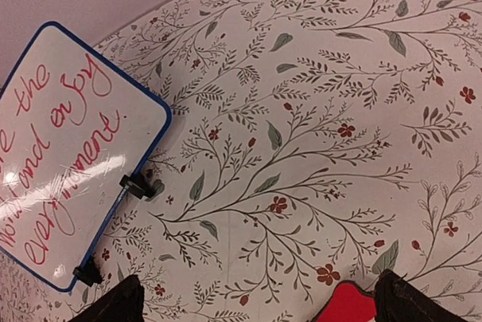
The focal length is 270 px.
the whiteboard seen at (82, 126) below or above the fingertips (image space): Above.
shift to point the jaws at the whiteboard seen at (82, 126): 19.6 cm to the left, 0.2 cm up.
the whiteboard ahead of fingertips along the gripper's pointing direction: 18.9 cm.
